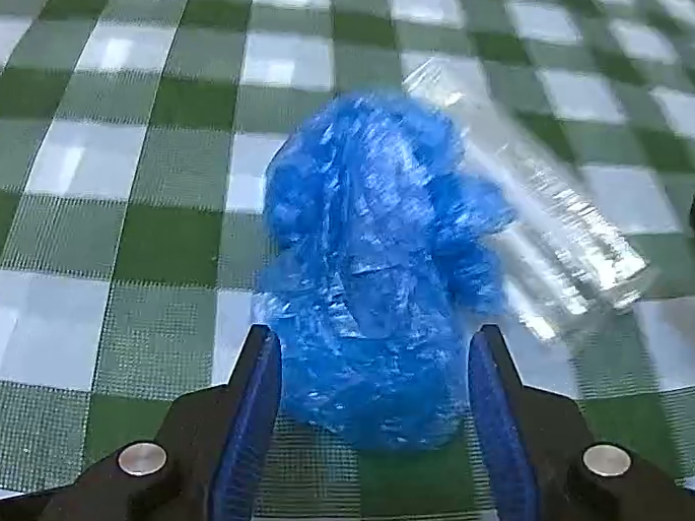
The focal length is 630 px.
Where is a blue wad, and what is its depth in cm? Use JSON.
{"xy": [377, 275], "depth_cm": 12.4}
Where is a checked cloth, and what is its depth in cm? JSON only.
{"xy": [53, 235], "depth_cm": 15.1}
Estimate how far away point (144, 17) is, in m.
0.227
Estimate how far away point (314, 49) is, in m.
0.232
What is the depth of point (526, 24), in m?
0.280
